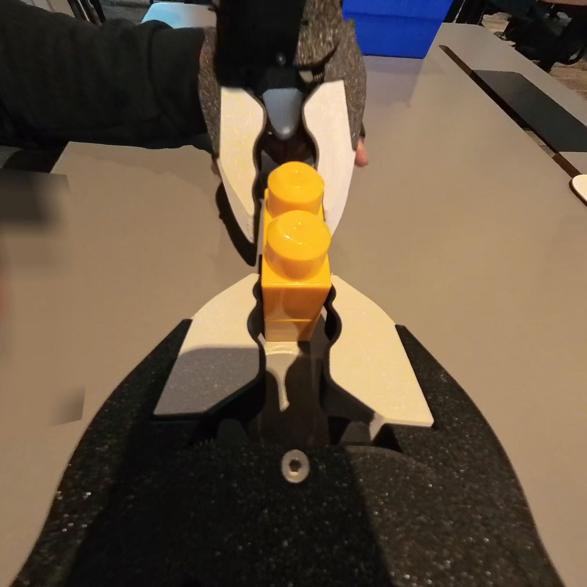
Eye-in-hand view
point-to-point distance the black strip at x=524, y=105–the grey table at x=444, y=254: 15.3 inches
the yellow two-stud block at x=295, y=254 distance from lens: 3.8 inches
the grey table at x=444, y=254 depth value: 8.9 inches
proximity winner pixel x=494, y=292 vs the blue bin at x=393, y=28: pixel x=494, y=292
farther-by the black strip at x=524, y=105 vs pixel x=570, y=251: 6.1 inches
pixel x=98, y=186 compared to pixel x=485, y=167, nearer: pixel x=98, y=186
